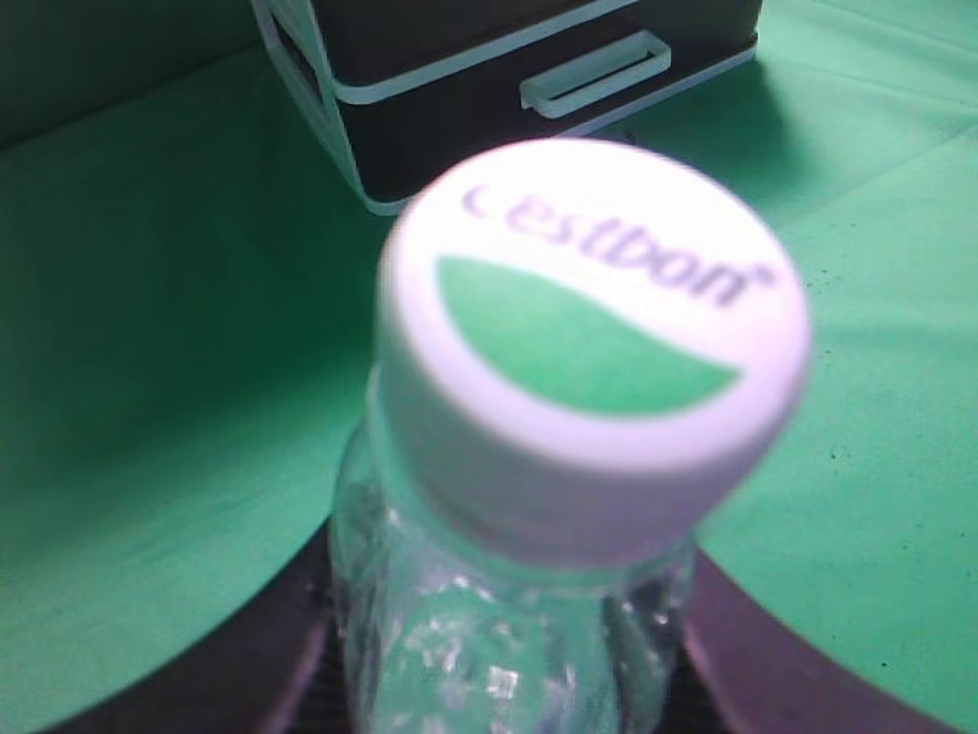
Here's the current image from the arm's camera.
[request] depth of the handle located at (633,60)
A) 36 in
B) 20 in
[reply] B
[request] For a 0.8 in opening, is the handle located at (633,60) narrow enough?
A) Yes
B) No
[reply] B
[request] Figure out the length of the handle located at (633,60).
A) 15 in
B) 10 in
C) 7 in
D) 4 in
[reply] D
